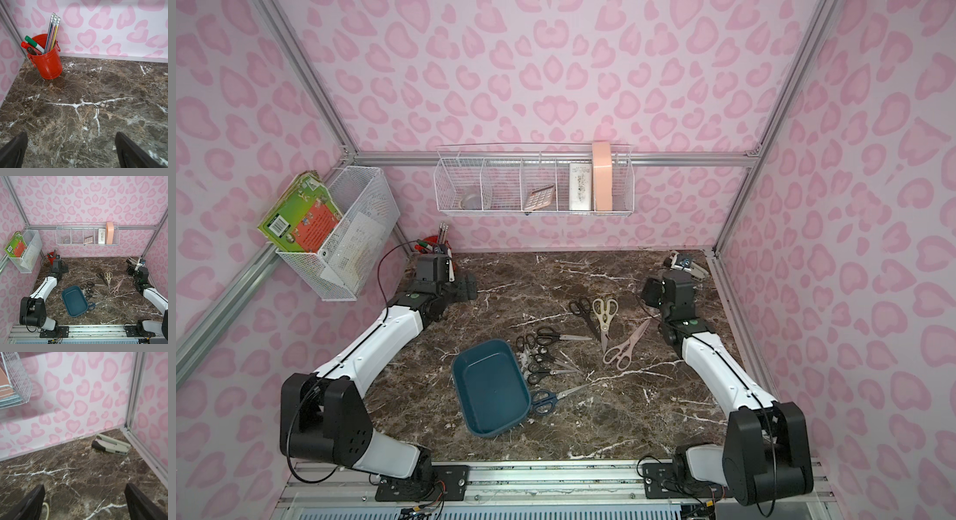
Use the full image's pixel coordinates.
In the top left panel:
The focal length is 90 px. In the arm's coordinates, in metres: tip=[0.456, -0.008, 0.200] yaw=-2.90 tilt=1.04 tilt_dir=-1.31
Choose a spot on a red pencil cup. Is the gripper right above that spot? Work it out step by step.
Red pencil cup: at (47, 62)
Spot straight below the gripper: (73, 143)
Gap right in the image ≈ -0.076 m
Gap up in the image ≈ 0.200 m
Image right, in the arm's axes = (cos(yaw), sin(yaw)) = (cos(-2.90), sin(-2.90)) = (-0.971, -0.239)
Image up, in the arm's axes = (-sin(yaw), cos(yaw)) = (0.239, -0.971)
Move = gap right × image right + gap up × image up = -0.076 × (-0.971, -0.239) + 0.200 × (0.239, -0.971) = (0.122, -0.176) m
New position = tip + move = (0.456, -0.008) + (0.122, -0.176) = (0.578, -0.184) m
Distance to move = √(0.122² + (-0.176)²) = 0.214 m
Lined up (within 0.02 m)? 0.214 ≥ 0.02, so no
